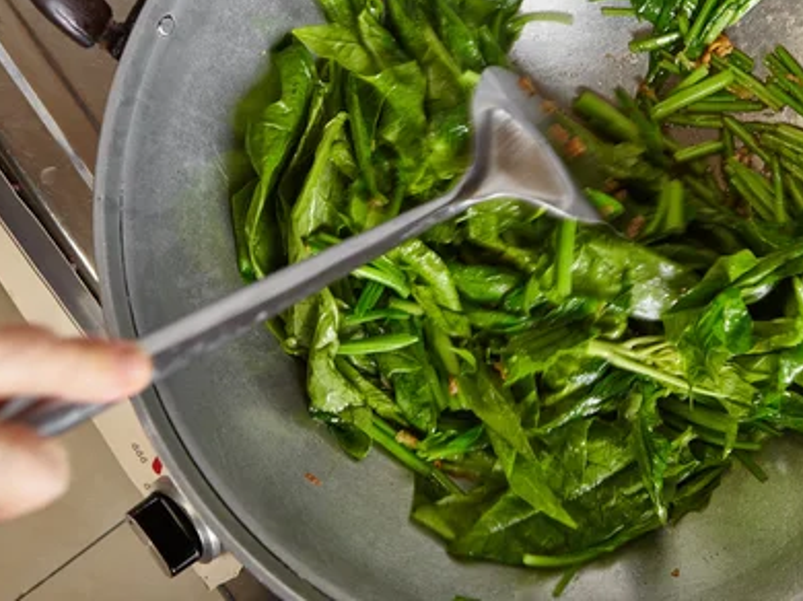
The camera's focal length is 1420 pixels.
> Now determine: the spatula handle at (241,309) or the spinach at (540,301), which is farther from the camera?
the spinach
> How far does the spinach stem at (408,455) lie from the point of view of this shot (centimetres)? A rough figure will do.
around 65 centimetres
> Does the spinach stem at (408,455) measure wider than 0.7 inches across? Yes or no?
no
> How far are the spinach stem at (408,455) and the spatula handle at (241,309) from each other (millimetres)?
around 190 millimetres
